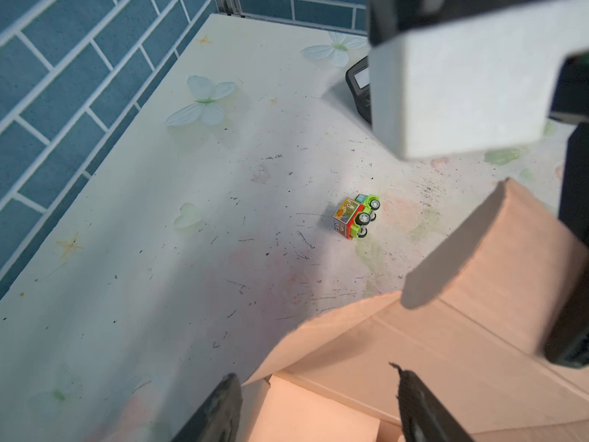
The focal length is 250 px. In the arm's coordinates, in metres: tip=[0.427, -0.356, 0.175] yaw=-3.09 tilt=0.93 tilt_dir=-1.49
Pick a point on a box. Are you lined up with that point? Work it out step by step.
Box: at (497, 325)
Where the gripper would land, going straight down: (320, 377)
Error right in the image ≈ 0.065 m
Error up in the image ≈ 0.018 m
Image right, in the arm's axes = (cos(yaw), sin(yaw)) = (cos(-3.09), sin(-3.09)) = (-0.999, -0.052)
Image up, in the arm's axes = (-sin(yaw), cos(yaw)) = (0.052, -0.999)
Move = error right × image right + error up × image up = 0.065 × (-0.999, -0.052) + 0.018 × (0.052, -0.999) = (-0.064, -0.021) m
Goal = tip + move = (0.427, -0.356) + (-0.064, -0.021) = (0.363, -0.377) m
Length of the move = √((-0.064)² + (-0.021)²) = 0.067 m
Lined up (within 0.02 m)? 0.067 ≥ 0.02, so no
